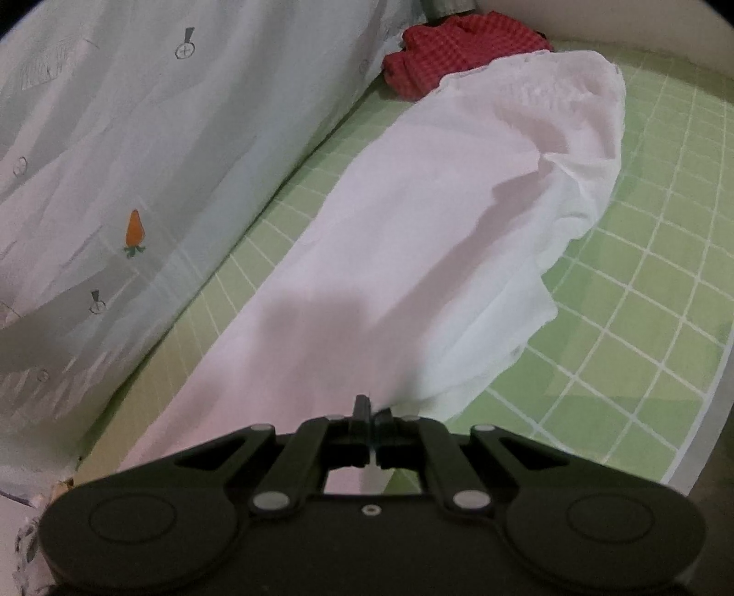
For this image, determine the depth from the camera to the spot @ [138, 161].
Approx. 342 mm
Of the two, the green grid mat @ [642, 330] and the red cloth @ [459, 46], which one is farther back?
The red cloth
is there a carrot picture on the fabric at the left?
yes, there's an orange carrot printed on it.
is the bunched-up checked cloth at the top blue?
no, the bunched-up checked cloth is red.
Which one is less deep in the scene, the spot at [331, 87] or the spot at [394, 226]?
The spot at [394, 226]
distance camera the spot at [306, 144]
Approx. 506 mm
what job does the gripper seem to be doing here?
it looks like it's handling a piece of laundry, maybe to spread it out or fold it.
